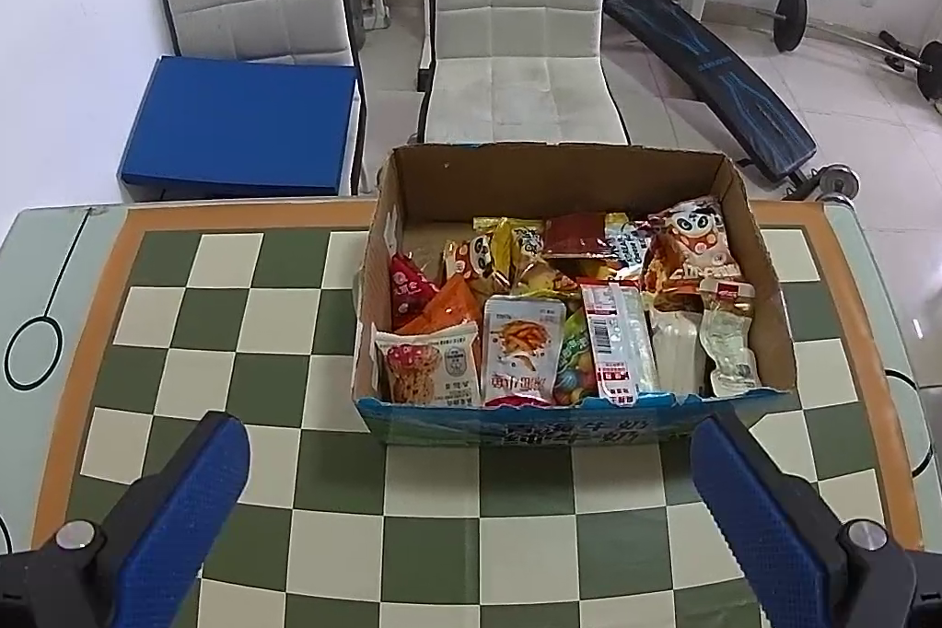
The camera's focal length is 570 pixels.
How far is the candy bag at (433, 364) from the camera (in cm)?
45.0
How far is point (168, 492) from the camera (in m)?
0.083
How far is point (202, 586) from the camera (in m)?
0.378
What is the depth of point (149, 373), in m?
0.495
